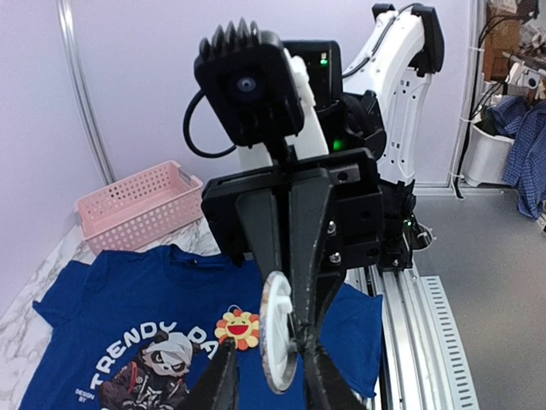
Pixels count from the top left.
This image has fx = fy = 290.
Are my finger tips less than 23cm off from the royal blue panda T-shirt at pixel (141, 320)? Yes or no?
=> No.
In a straight line, how far is the small white round disc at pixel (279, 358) from the fingertips? I need it in centimetres. Leave out the unit.
=> 1
